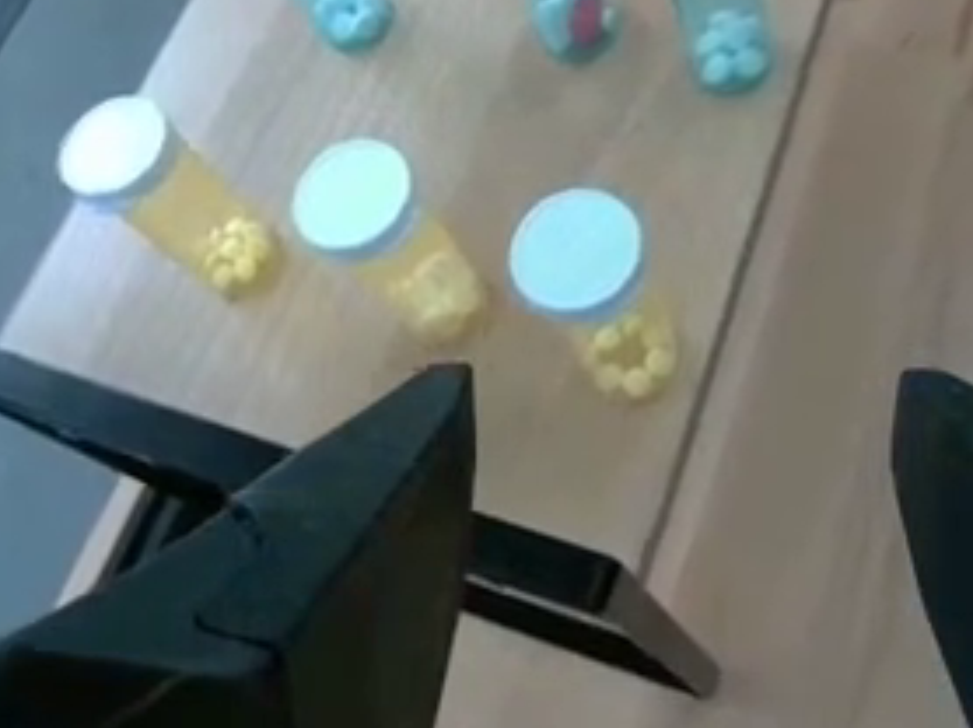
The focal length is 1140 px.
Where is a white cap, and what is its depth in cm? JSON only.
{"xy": [575, 246], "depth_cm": 22.1}
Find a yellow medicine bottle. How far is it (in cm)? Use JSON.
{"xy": [131, 169], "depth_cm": 25.5}
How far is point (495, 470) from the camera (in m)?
0.271
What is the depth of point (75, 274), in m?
0.323
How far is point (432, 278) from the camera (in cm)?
26.4
